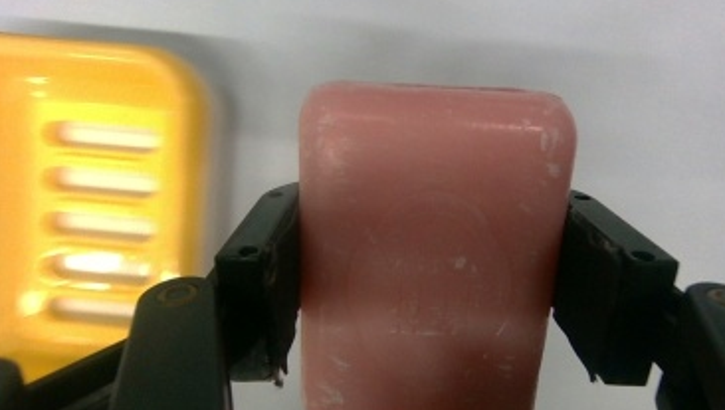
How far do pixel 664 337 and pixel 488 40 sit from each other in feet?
0.432

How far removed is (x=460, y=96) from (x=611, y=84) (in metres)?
0.127

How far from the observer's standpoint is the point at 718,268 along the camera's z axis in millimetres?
169

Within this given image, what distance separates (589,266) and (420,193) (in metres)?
0.030

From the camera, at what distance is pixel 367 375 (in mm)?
78

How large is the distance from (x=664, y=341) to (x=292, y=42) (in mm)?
153

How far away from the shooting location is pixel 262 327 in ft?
0.219

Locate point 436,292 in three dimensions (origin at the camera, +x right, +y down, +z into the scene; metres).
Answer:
(0.013, 0.015, 0.073)

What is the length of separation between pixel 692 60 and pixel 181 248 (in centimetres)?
20.0

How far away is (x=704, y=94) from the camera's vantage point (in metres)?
0.161

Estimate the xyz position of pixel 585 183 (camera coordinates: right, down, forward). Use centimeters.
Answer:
(8.9, -0.9, 16.8)

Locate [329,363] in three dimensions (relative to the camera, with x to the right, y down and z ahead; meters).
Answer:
(-0.006, 0.029, 0.080)

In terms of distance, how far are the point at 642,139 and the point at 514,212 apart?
0.131 meters

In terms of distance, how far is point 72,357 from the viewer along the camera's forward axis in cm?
17.3

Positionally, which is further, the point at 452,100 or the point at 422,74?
the point at 422,74

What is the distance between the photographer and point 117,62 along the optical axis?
136 mm

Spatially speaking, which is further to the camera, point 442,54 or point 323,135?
point 442,54

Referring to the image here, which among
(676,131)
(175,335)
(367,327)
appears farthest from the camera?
(676,131)

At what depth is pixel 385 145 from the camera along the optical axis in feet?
0.227

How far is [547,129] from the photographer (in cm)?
6.7

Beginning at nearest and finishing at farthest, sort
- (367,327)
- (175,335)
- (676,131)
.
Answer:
(175,335) → (367,327) → (676,131)

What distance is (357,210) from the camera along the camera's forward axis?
0.235 feet

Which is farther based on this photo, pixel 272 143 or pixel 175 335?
pixel 272 143
